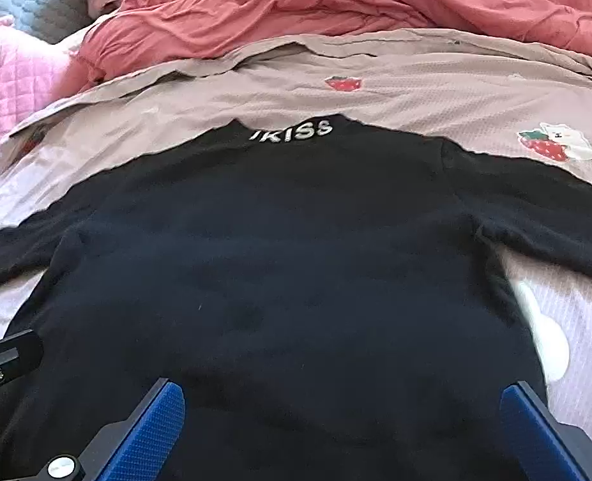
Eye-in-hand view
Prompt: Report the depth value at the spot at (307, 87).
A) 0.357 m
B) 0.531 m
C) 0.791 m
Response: B

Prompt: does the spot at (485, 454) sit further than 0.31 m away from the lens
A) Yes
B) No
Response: B

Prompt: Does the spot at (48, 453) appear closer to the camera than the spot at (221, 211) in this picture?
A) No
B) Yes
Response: B

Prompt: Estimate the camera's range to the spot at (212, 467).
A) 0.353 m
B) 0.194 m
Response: B

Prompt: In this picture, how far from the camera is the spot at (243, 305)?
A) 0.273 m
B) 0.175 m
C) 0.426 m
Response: A

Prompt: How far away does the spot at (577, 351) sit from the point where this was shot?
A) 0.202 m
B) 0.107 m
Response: A

